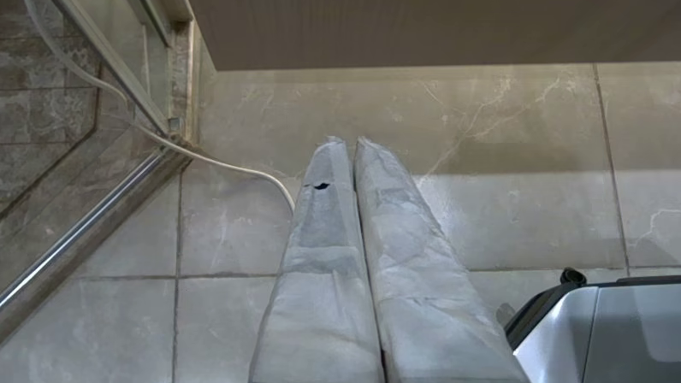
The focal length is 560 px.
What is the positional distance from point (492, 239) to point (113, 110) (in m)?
0.50

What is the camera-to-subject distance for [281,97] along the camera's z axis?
2.373 ft

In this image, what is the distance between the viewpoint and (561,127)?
2.433 ft

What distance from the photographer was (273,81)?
2.388 feet

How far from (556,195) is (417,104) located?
0.21 meters

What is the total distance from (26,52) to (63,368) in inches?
16.02

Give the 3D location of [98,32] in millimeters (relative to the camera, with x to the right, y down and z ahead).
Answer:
(-198, -130, 441)

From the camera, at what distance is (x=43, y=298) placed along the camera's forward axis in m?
0.64

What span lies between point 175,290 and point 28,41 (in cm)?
38.5

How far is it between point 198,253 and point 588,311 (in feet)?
1.39

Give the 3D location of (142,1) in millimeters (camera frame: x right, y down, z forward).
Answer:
(-215, -206, 585)

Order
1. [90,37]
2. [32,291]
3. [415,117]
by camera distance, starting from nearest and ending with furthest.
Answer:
[90,37] → [32,291] → [415,117]

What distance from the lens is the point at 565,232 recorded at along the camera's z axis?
710mm

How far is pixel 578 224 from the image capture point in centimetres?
71.4

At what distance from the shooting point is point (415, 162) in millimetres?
718

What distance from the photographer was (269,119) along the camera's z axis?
71.6cm

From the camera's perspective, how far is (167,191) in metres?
0.69

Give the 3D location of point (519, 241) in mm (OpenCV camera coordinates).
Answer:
(218, 61, 704)

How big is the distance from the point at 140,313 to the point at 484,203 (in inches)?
17.30

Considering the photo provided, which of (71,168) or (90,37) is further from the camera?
(71,168)

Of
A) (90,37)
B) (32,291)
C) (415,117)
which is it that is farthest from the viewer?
(415,117)

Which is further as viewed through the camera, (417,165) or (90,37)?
(417,165)
